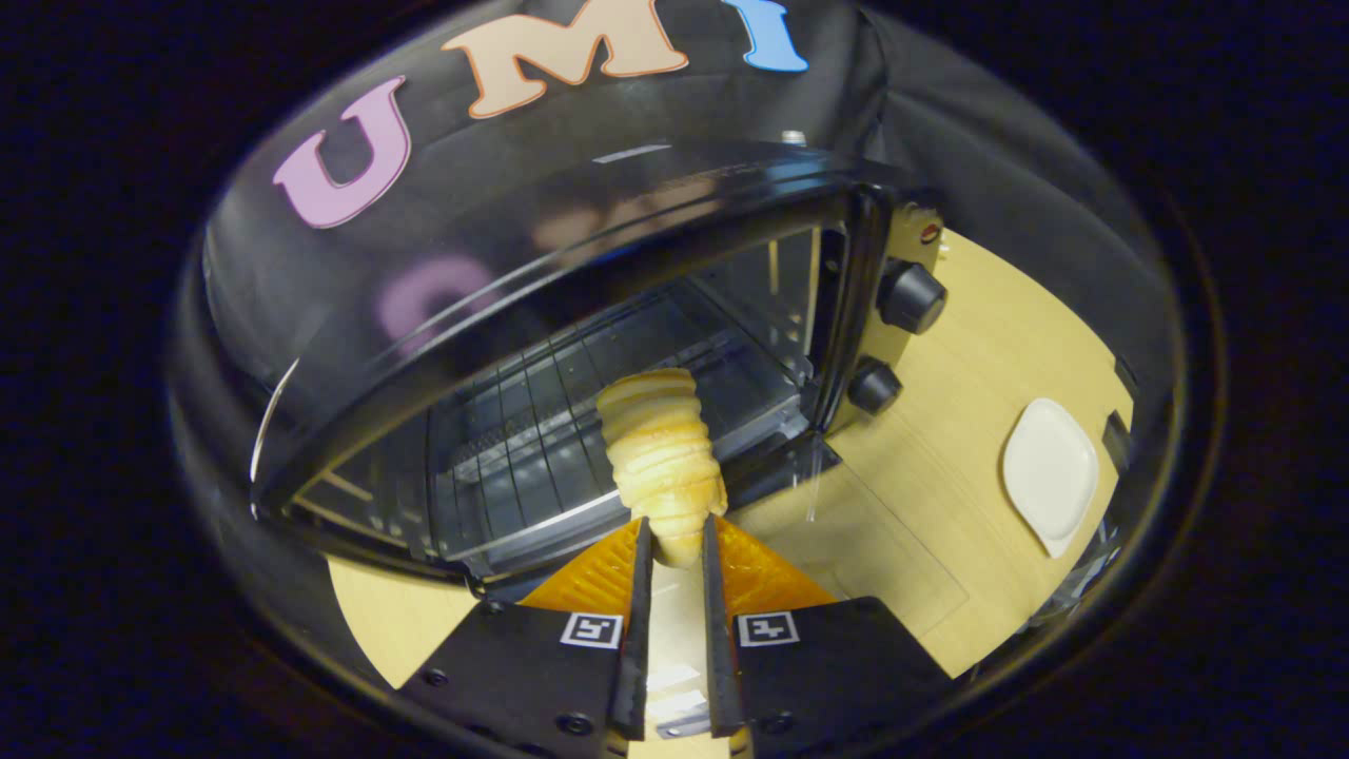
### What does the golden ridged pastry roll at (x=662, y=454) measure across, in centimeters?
4.6 cm.

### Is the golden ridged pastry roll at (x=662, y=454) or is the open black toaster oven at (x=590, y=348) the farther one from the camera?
The open black toaster oven.

